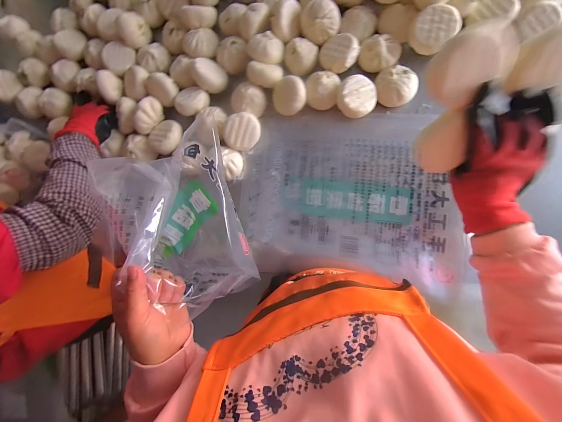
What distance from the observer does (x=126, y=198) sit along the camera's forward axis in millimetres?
302

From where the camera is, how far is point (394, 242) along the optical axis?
48.8cm

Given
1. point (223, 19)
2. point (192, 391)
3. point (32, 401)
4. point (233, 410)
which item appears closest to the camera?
point (233, 410)

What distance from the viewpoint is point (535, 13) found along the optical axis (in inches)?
16.37

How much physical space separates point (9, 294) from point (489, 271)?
67.0 cm

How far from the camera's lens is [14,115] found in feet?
2.091

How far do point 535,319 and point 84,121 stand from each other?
82.7cm

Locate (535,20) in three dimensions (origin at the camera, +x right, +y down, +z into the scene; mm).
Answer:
(425, -318, 415)

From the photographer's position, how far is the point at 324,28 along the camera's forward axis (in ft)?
1.613

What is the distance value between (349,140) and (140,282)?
448mm

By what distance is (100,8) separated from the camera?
61.0 centimetres

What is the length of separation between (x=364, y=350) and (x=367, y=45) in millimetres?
529

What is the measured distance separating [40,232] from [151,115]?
0.304m

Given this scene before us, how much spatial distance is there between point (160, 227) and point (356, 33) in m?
0.515

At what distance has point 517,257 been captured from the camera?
0.930 feet

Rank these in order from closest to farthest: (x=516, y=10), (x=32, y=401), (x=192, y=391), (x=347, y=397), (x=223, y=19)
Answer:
(x=347, y=397)
(x=192, y=391)
(x=516, y=10)
(x=223, y=19)
(x=32, y=401)

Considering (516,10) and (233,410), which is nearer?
(233,410)

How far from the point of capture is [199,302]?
0.316 metres

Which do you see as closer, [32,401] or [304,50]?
[304,50]

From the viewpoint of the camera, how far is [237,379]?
0.683ft

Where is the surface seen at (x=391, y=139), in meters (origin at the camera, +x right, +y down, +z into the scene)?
(0.225, -0.146, 0.507)

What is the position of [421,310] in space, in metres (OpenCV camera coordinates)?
(0.123, 0.087, 0.217)

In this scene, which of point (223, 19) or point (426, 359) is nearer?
point (426, 359)
